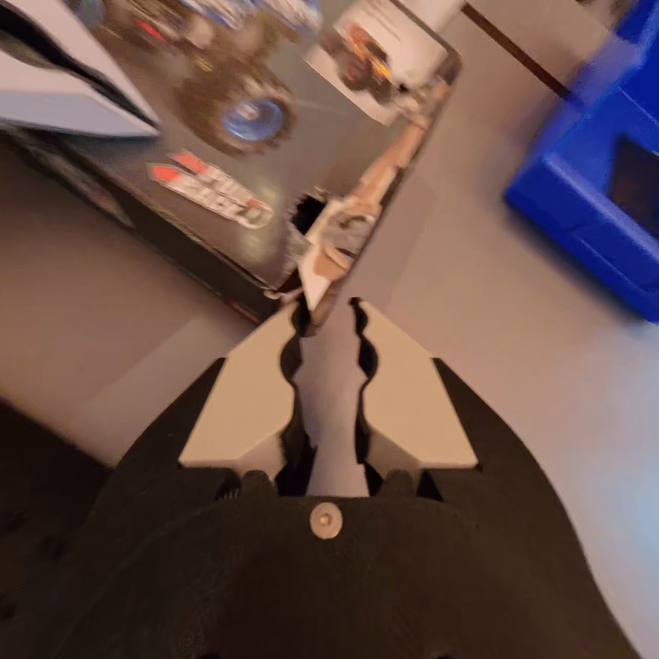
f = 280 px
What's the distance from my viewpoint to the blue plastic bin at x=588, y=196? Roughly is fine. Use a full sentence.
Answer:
From the lens, the blue plastic bin at x=588, y=196 is about 197 mm away.
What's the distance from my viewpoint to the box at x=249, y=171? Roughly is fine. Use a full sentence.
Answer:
From the lens, the box at x=249, y=171 is about 126 mm away.
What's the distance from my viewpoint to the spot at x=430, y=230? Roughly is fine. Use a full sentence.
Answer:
From the lens, the spot at x=430, y=230 is about 223 mm away.
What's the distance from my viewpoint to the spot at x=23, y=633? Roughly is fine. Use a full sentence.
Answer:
From the lens, the spot at x=23, y=633 is about 108 mm away.
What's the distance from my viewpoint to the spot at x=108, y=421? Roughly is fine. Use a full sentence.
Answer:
From the lens, the spot at x=108, y=421 is about 146 mm away.
